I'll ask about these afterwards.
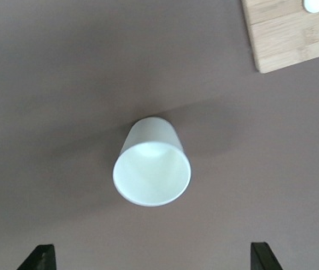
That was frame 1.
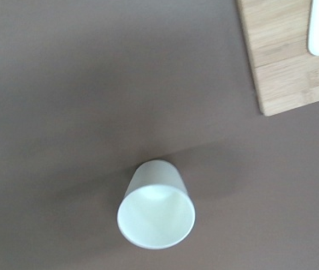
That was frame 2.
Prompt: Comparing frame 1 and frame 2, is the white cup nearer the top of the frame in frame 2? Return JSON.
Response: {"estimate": "no"}

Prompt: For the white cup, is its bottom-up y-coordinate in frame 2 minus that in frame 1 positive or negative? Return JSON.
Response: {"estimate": "negative"}

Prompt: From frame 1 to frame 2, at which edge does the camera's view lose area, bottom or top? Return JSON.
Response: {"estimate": "bottom"}

